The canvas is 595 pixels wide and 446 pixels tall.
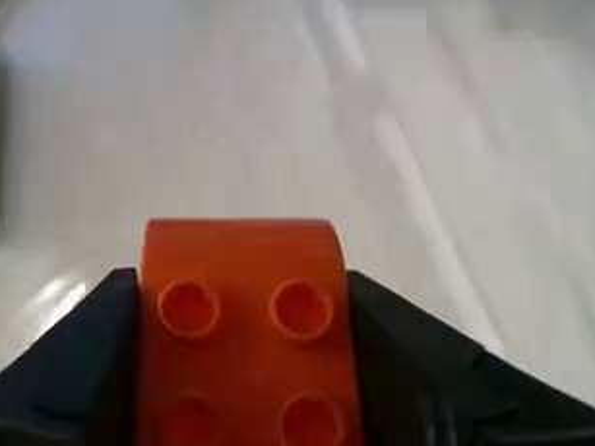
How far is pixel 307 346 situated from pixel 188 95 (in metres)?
0.312

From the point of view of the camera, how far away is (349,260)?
0.313 metres

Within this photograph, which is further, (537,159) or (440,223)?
(440,223)

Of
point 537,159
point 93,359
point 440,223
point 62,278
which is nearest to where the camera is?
point 93,359

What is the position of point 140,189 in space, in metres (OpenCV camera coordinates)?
(-0.104, -0.022, 0.405)

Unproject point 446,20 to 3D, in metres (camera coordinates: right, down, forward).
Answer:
(0.063, -0.088, 0.283)

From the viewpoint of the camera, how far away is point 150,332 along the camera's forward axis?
0.261ft

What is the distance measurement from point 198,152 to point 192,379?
0.300 metres

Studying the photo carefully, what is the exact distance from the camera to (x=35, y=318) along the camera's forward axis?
1.575 feet

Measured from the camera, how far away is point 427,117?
11.38 inches

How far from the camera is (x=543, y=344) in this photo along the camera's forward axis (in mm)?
263

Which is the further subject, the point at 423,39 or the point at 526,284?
the point at 423,39

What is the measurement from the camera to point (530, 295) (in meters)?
0.265

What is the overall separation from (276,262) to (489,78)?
0.208 m

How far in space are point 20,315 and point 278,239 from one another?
0.466 m

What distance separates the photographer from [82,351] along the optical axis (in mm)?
73

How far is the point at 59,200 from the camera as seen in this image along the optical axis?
0.462 m
